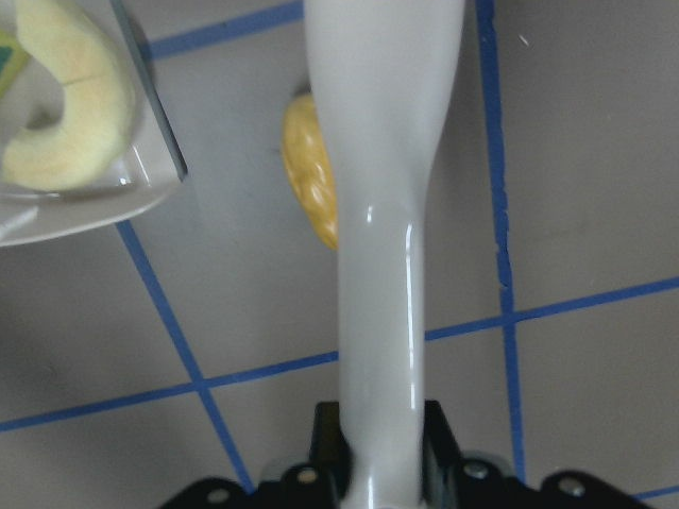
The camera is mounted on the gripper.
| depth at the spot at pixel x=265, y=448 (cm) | 42 |
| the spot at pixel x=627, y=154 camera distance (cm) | 31 |
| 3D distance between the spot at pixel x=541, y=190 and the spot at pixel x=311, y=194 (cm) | 16 |
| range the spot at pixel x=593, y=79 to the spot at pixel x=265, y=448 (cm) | 36 |
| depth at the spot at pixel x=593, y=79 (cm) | 29 |
